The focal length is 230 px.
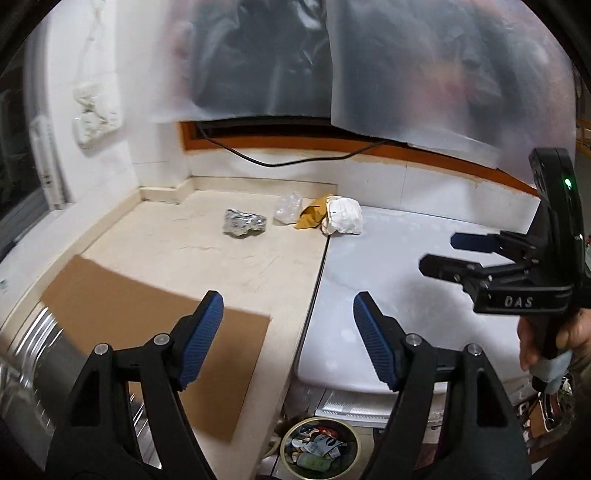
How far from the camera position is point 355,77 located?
27.8cm

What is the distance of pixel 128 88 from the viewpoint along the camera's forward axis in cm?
40.4

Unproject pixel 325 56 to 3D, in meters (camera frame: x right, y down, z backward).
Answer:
(0.062, -0.314, -0.319)

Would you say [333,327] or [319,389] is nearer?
[319,389]

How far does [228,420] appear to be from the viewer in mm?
166

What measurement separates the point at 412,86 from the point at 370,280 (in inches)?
12.74

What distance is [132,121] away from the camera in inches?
18.30

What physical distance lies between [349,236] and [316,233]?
6.3 cm

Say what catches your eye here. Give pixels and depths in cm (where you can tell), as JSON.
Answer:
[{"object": "mustard-yellow scrap", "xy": [314, 217], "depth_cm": 42.2}, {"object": "cardboard sheet", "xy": [157, 328]}, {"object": "white wad", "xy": [343, 220], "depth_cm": 39.1}, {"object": "bench", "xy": [207, 251], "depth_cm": 39.7}, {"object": "clear wrapper", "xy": [289, 212]}, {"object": "trash bin", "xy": [318, 447]}]

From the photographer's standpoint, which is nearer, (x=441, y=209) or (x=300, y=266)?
(x=300, y=266)

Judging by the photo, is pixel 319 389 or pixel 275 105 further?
pixel 275 105

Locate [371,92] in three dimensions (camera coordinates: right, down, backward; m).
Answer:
(0.123, -0.214, -0.288)

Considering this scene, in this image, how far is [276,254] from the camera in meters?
0.384

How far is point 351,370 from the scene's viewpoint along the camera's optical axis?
8.84 inches

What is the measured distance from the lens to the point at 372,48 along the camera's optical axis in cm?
24.9

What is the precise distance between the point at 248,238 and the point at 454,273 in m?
0.350

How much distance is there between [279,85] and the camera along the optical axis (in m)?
0.371

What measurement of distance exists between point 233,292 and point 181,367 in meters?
0.264
